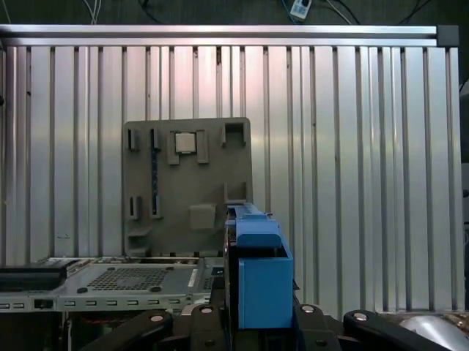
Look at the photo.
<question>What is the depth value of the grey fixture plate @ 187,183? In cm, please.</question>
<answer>~47.7 centimetres.</answer>
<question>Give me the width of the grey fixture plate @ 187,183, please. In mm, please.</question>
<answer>~211 millimetres.</answer>
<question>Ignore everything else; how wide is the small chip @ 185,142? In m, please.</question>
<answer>~0.032 metres.</answer>
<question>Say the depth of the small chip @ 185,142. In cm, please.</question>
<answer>~47.1 centimetres.</answer>
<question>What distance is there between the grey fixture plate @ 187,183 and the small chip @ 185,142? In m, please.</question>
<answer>~0.067 metres.</answer>
